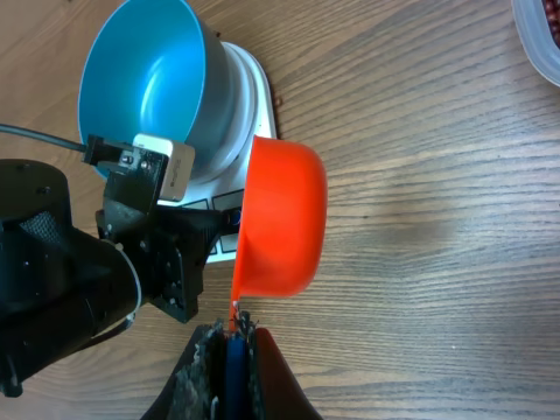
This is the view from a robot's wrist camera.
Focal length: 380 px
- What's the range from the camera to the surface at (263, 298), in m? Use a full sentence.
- Relative to the camera, the surface at (263, 298) sits at a depth of 0.357 metres.
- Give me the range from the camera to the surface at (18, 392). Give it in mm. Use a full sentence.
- The surface at (18, 392) appears at a camera distance of 194 millimetres.
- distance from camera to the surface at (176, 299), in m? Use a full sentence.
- Relative to the camera, the surface at (176, 299) sits at a depth of 0.266 metres.
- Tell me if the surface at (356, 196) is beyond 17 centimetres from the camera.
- Yes
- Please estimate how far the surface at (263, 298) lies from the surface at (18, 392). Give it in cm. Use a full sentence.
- The direct distance between the surface at (263, 298) and the surface at (18, 392) works out to 20.8 centimetres.
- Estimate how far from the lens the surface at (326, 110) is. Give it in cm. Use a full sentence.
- In camera coordinates, the surface at (326, 110) has a depth of 33.5 centimetres.
